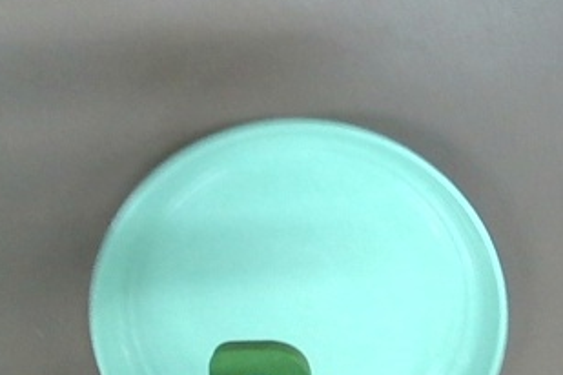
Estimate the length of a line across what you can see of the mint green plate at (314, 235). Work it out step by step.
Physical size ≈ 19.3 cm
Edges: (96, 273), (505, 300)
Size in the image = √((505 - 96)² + (300 - 273)²) = 410 px
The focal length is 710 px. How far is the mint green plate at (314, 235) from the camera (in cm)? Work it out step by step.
Distance from the camera = focal length × physical size / size in the image = 710 × 19.3 / 410 = 33.4 cm
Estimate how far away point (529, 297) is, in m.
0.356
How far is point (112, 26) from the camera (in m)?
0.330
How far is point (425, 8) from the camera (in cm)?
32.7
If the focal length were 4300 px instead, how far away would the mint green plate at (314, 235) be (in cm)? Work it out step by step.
Distance from the camera = focal length × physical size / size in the image = 4300 × 19.3 / 410 = 202.4 cm
